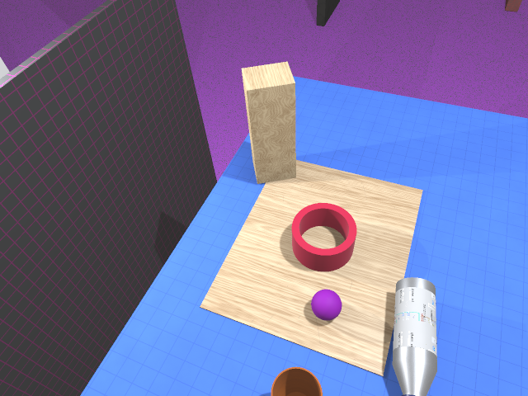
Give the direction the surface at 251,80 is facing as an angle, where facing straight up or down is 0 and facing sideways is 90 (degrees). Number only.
0
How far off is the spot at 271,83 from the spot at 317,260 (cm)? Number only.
27.1
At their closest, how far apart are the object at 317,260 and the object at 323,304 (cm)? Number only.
4.3
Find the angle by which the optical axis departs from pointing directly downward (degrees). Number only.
40
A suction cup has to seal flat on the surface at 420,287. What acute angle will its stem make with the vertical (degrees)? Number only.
3
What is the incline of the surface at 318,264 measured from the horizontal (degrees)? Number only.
90
